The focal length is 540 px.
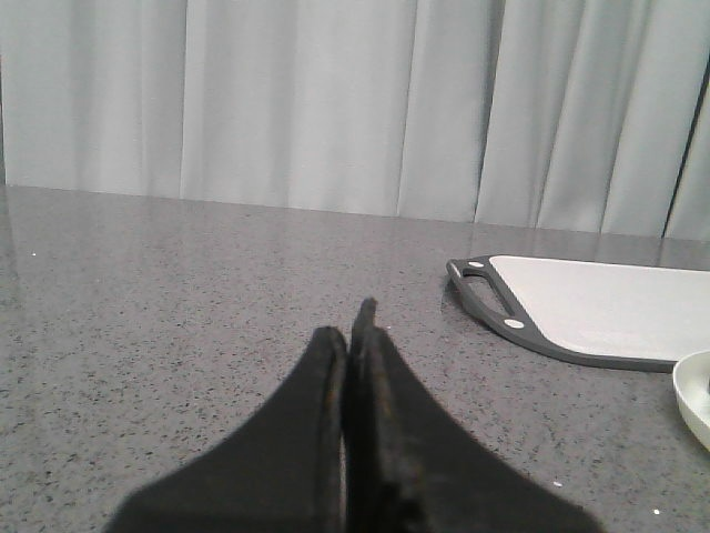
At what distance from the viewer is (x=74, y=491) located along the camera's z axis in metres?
0.236

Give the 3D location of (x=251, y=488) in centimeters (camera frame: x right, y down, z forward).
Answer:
(-1.2, 2.7, 6.1)

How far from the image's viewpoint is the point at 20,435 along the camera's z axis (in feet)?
0.881

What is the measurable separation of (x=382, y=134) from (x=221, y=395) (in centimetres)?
52.4

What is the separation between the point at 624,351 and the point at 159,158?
0.636 m

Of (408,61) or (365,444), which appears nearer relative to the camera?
(365,444)

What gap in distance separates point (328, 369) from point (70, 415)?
9.64 inches

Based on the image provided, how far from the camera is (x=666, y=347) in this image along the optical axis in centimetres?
41.5

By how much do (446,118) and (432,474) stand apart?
2.405 feet

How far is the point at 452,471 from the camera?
0.066m

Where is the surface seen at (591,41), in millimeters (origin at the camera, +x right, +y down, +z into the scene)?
(312, -265, 726)

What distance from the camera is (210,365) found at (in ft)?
1.133

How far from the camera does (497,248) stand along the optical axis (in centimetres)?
67.5

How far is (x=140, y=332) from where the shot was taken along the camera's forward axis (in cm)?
38.3

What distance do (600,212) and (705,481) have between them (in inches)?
23.09

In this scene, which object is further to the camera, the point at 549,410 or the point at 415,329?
the point at 415,329

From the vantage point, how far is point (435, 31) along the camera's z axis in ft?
2.381

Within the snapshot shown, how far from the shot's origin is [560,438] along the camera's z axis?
30.1 cm

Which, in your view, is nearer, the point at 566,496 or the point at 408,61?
the point at 566,496

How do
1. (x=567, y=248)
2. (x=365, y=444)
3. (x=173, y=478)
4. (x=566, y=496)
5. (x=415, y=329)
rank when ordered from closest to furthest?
(x=173, y=478) → (x=365, y=444) → (x=566, y=496) → (x=415, y=329) → (x=567, y=248)

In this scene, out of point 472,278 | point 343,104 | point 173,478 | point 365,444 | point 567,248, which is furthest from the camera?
point 343,104

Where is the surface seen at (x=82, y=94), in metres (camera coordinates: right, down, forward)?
(-0.373, -0.200, 0.749)

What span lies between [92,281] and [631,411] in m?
0.420
